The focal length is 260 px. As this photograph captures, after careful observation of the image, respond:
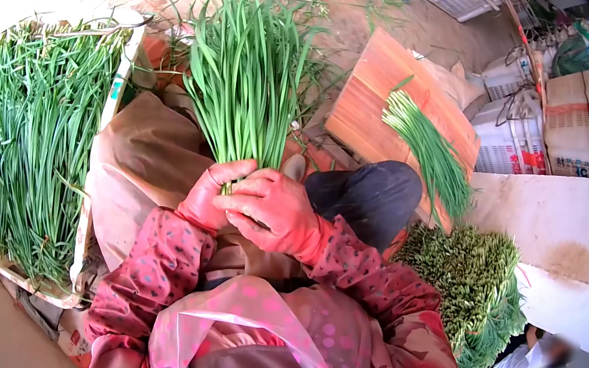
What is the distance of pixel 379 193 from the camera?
485mm

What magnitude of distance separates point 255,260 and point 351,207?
224 millimetres

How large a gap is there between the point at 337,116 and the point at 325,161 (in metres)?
0.323

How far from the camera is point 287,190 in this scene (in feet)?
0.953

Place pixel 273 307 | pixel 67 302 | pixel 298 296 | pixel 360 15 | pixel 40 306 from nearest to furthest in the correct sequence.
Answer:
pixel 273 307 → pixel 298 296 → pixel 67 302 → pixel 40 306 → pixel 360 15

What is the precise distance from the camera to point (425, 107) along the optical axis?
2.191 feet

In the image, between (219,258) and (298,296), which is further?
(219,258)

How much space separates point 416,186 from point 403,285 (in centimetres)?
22.3

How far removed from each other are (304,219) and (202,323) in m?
0.162

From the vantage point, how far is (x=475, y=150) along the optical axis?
756mm

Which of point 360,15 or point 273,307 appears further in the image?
point 360,15

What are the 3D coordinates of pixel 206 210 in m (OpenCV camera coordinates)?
(-0.111, 0.033, 0.306)

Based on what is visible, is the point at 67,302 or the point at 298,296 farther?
the point at 67,302

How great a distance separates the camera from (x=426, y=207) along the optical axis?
68.0 cm

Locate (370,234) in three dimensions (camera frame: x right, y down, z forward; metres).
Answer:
(0.153, 0.098, 0.486)

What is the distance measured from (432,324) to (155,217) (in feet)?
1.330

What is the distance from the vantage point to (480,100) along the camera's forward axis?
115.7 centimetres

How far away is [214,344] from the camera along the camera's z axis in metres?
0.198

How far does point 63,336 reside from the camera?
17.34 inches

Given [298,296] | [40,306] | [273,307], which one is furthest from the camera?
[40,306]

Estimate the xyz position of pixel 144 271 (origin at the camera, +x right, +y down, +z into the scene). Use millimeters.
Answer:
(-192, 113, 274)

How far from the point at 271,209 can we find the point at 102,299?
0.877 feet

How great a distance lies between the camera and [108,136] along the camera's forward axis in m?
0.322
